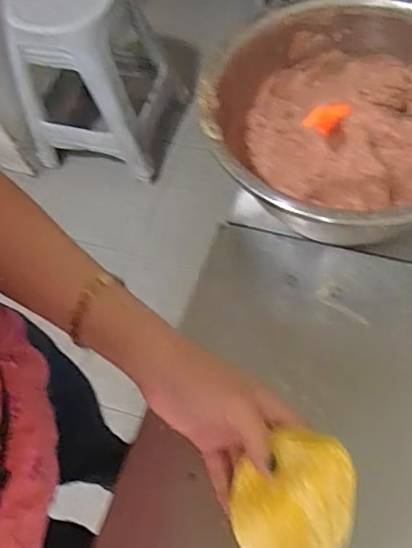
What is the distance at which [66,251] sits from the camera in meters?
0.396

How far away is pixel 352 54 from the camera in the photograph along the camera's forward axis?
59.2 cm

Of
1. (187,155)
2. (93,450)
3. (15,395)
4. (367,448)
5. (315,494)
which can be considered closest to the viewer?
(315,494)

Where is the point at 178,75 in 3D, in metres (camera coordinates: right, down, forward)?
(-0.083, -0.602, 1.610)

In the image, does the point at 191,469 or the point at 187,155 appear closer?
the point at 191,469

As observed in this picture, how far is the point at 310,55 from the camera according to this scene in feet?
2.011

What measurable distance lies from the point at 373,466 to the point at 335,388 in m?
0.070

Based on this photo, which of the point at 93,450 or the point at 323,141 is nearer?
the point at 323,141

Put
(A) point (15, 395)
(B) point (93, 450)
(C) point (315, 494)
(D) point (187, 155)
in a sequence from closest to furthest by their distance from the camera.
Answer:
(C) point (315, 494)
(A) point (15, 395)
(B) point (93, 450)
(D) point (187, 155)

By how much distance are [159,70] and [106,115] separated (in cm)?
28.4

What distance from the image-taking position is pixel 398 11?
540mm

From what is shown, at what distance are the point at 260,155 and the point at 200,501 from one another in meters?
0.322

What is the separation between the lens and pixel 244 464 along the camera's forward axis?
1.249 feet

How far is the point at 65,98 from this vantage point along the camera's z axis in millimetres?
1652

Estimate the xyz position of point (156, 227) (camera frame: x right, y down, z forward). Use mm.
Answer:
(-139, -137, 1584)

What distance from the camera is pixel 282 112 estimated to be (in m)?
0.555

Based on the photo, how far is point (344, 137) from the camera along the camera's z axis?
18.65 inches

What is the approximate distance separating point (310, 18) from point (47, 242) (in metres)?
0.386

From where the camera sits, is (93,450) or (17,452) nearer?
(17,452)

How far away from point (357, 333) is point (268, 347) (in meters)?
0.085

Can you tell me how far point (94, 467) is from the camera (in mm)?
816

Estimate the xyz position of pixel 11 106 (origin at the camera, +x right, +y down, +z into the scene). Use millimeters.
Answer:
(-508, -443, 1444)

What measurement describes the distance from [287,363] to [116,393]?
2.712 ft
